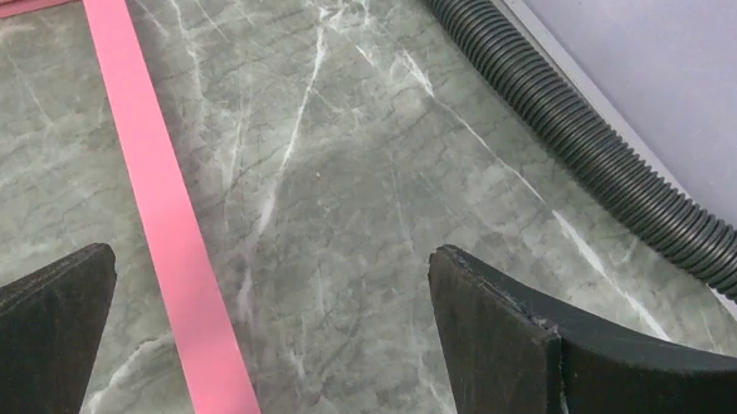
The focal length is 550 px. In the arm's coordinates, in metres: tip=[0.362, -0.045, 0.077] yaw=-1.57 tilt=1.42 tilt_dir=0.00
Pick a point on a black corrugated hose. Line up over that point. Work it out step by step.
Black corrugated hose: at (567, 116)
Spot straight below the gripper: (280, 335)
Gap right in the image ~ 0.125 m
Gap up in the image ~ 0.090 m
Image right, in the arm's axes = (cos(yaw), sin(yaw)) = (cos(-1.57), sin(-1.57)) = (0.001, -1.000)
Image up, in the arm's axes = (-sin(yaw), cos(yaw)) = (1.000, 0.001)
Move = gap right * image right + gap up * image up = 0.125 * (0.001, -1.000) + 0.090 * (1.000, 0.001) = (0.090, -0.125) m
Goal = tip + move = (0.362, -0.045) + (0.090, -0.125) = (0.452, -0.170) m
Distance to move = sqrt(0.090**2 + (-0.125)**2) = 0.154 m
Lined up already (within 0.02 m)? 0.154 >= 0.02, so no
